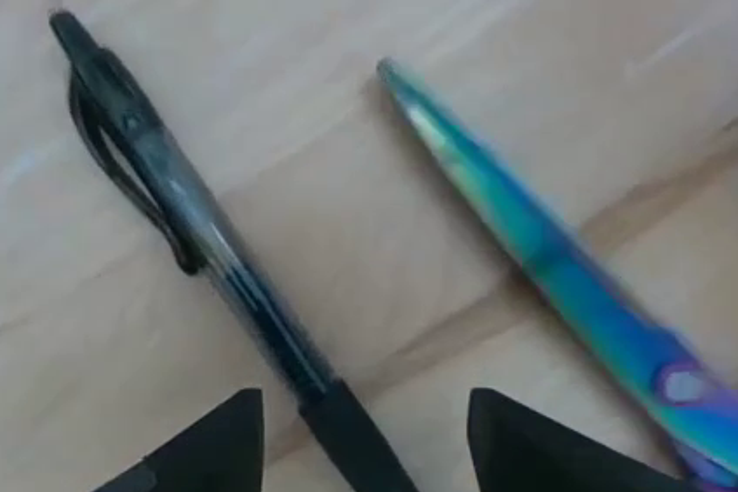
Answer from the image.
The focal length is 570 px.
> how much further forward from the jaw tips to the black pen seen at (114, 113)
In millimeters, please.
14 millimetres
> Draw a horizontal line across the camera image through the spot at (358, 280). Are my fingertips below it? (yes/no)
yes
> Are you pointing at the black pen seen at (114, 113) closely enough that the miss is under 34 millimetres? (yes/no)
no
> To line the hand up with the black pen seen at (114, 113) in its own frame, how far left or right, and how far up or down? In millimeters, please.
left by 48 millimetres / up by 55 millimetres
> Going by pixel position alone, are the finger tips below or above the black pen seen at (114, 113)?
below
